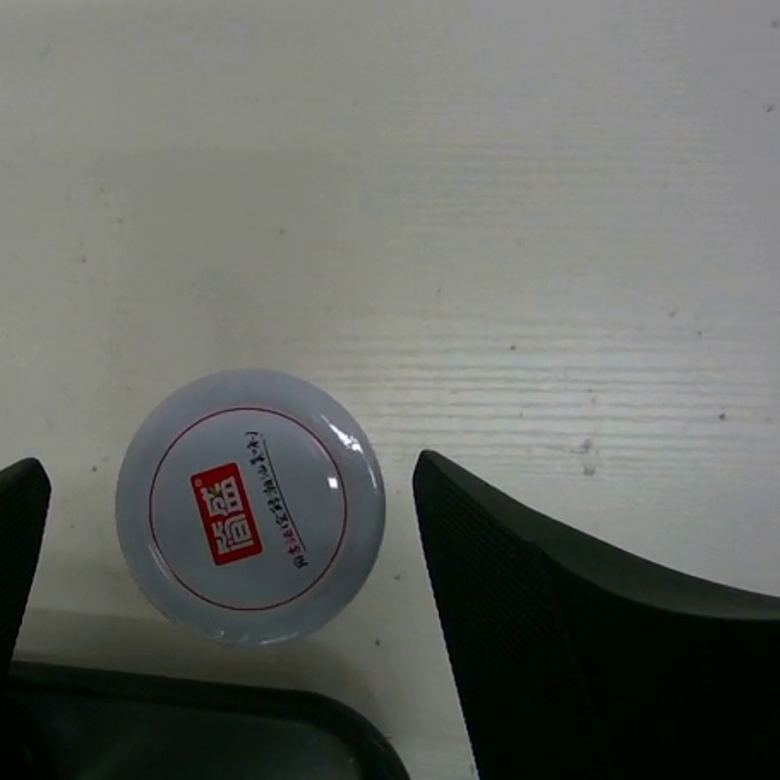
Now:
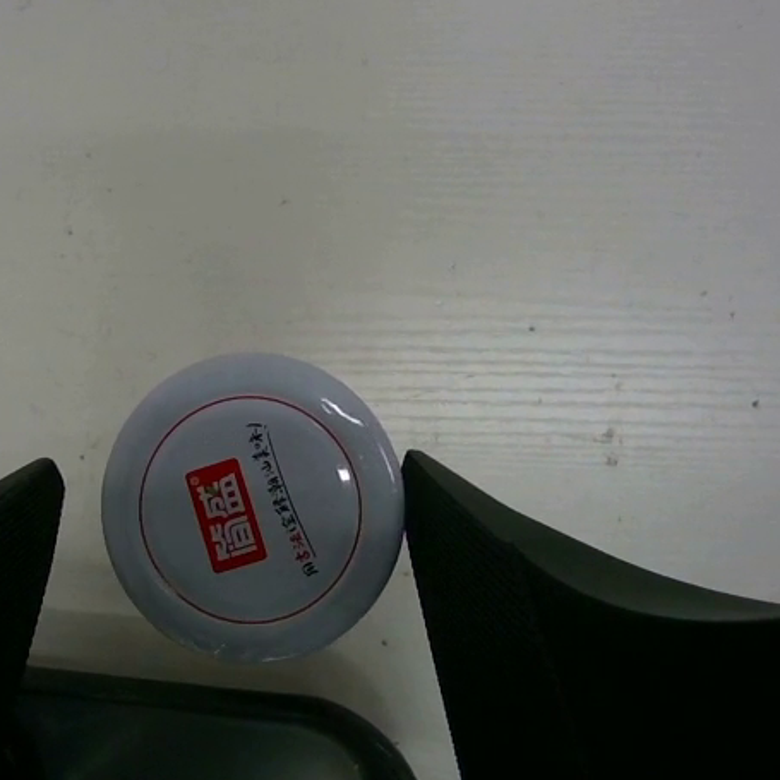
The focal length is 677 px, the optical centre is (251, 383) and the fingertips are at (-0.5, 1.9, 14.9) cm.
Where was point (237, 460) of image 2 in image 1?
[236, 464]
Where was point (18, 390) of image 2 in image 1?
[34, 406]
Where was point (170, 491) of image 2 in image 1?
[177, 492]
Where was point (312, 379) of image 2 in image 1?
[306, 393]
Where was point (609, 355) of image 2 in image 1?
[585, 372]
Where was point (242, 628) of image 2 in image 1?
[240, 614]
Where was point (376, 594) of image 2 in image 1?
[359, 584]
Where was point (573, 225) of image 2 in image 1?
[551, 251]
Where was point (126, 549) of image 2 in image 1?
[136, 543]
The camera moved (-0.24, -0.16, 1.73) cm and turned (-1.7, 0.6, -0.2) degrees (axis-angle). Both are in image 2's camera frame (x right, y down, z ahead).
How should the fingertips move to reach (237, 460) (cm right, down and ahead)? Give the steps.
Same point in image 1: (236, 464)
Lens distortion: small
Without the rotation = (236, 464) rotated by (1.7, -0.6, 0.2) degrees = (229, 444)
Shift in y = 444 - 460 = -16 px
Pixels from centre = 444 - 383 = 61 px
Depth = (focal length * move down - pixels from centre * move ahead) / shift = (677 * (-0.16) - 61 * 1.73) / (-16) = (-108.32 - 105.53) / (-16) = -213.85 / (-16) = 13.4 cm
Right of the camera = (x - centre x) * depth / focal length = (237 - 251) * 13.4 / 677 = -0.3 cm
Down from the camera = (y - centre y) * depth / focal length = (460 - 383) * 13.4 / 677 = 1.5 cm
From the fingertips = (right, down, depth) - fingertips = (-0.3, 1.5, 13.4) - (-0.5, 1.9, 14.9) = (0.2, -0.4, -1.5) cm
Would the fingertips close on that exact spot? maybe
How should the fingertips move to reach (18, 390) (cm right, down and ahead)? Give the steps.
Same point in image 1: (34, 406)
Lens distortion: small
Without the rotation = (34, 406) rotated by (1.7, -0.6, 0.2) degrees = (26, 385)
Shift in x = 26 - 18 = 8 px, too small to triangulate
Depth ~ 24.5 cm
Right of the camera = (x - centre x) * depth / focal length = (18 - 251) * 24.5 / 677 = -8.4 cm
Down from the camera = (y - centre y) * depth / focal length = (390 - 383) * 24.5 / 677 = 0.3 cm
From the fingertips = (right, down, depth) - fingertips = (-8.4, 0.3, 24.5) - (-0.5, 1.9, 14.9) = (-7.9, -1.6, 9.6) cm
Would the fingertips close on that exact spot? no
